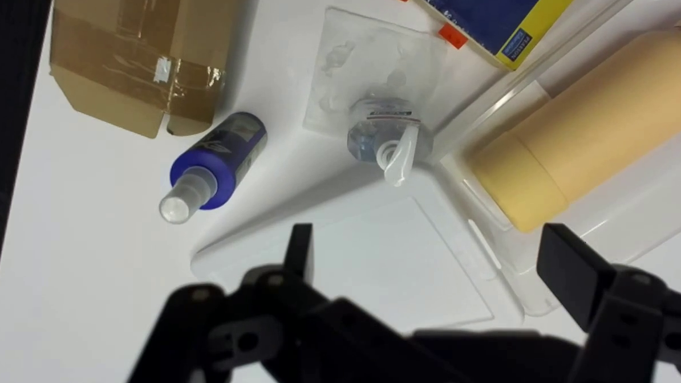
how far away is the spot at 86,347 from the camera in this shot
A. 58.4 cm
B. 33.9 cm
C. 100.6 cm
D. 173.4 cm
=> A.
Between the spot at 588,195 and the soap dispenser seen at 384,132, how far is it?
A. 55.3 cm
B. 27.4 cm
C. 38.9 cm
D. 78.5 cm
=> B.
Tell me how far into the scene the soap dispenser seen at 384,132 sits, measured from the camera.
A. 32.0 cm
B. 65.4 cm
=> A.
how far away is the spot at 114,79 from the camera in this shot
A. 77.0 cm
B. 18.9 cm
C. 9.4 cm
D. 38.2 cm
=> D.
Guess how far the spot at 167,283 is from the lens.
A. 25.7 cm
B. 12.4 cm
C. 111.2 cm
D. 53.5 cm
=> D.
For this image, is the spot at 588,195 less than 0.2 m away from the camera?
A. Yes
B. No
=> B.
